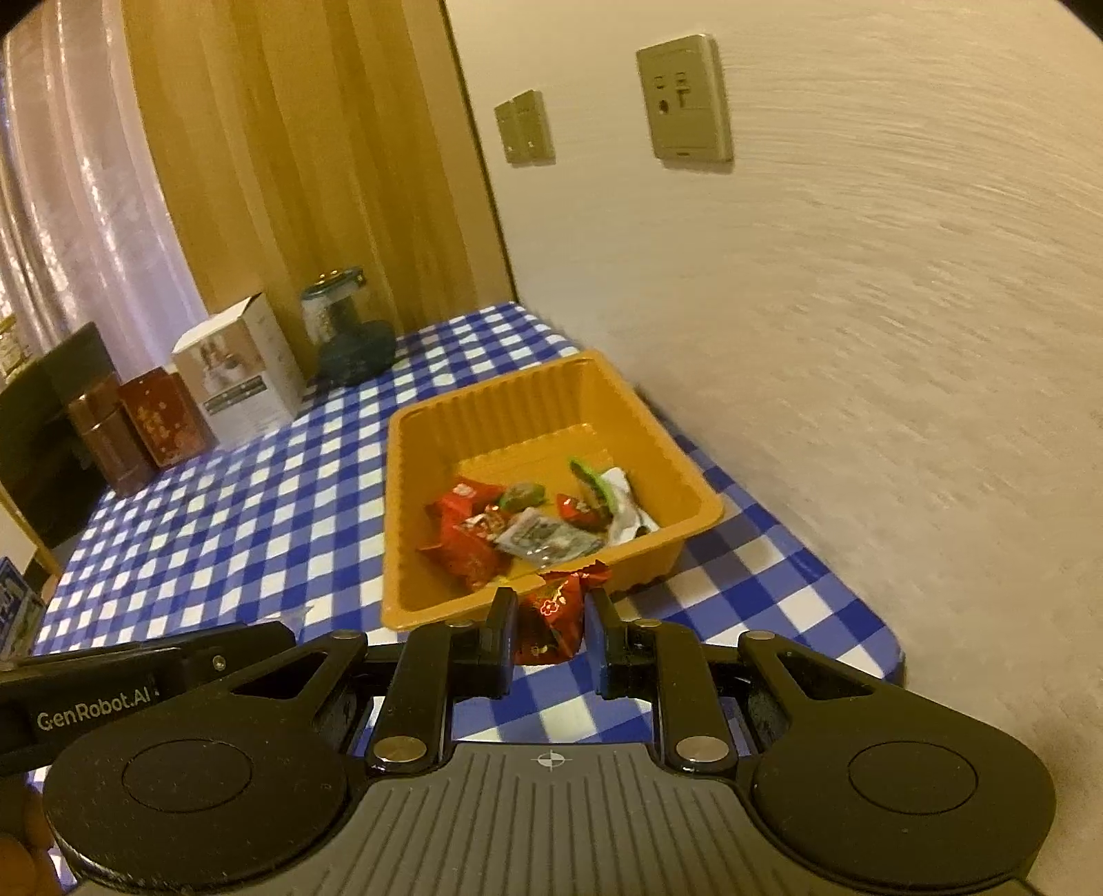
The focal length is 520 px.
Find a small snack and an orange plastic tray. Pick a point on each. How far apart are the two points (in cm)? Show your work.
Small snack: pixel (522, 495), depth ≈ 41.8 cm
Orange plastic tray: pixel (515, 427), depth ≈ 50.1 cm
Difference across the image ≈ 6.5 cm
Depth difference = 50.1 − 41.8 = 8.3 cm
Total distance = √(difference across the image² + depth difference²) = √(6.5² + 8.3²) = 10.5 cm
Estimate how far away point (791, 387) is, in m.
0.30
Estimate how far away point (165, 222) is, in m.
1.12
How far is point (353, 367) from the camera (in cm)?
70.3
